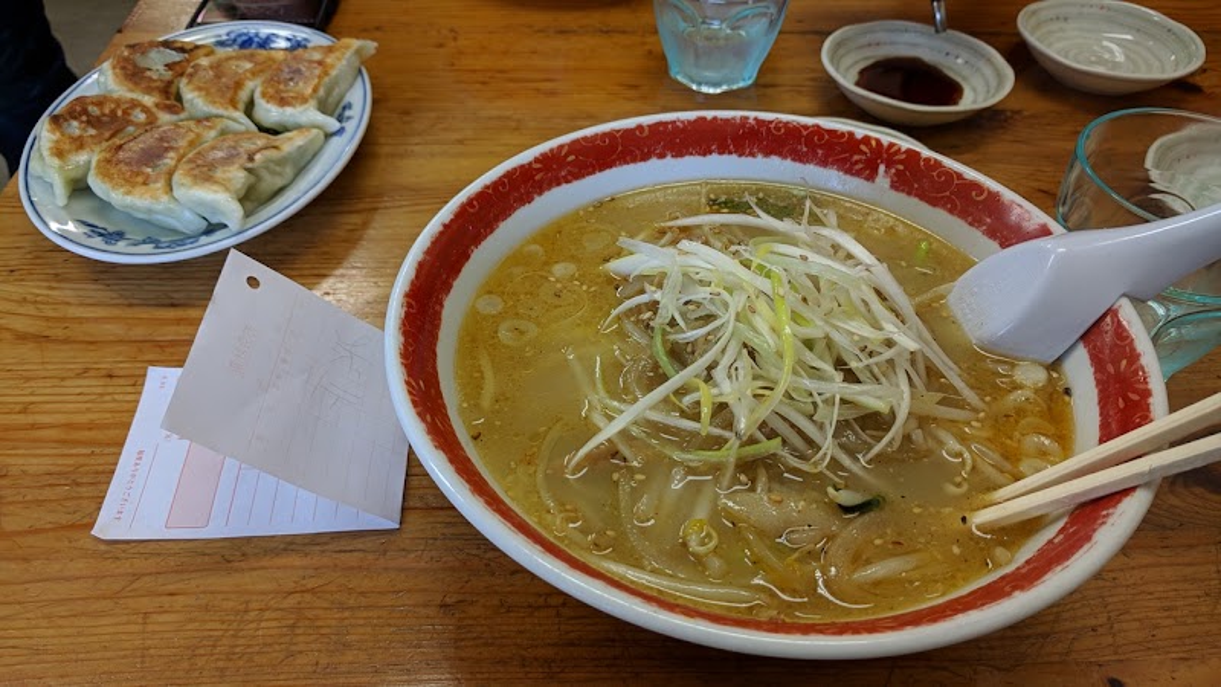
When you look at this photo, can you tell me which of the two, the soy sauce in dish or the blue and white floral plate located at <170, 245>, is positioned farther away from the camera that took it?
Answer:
The soy sauce in dish
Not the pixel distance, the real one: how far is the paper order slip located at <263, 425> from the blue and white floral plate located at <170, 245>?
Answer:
13.2cm
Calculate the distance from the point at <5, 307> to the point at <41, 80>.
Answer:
29.3cm
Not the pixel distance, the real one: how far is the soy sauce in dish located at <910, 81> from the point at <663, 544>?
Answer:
29.2cm
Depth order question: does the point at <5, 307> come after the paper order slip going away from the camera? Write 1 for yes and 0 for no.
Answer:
1
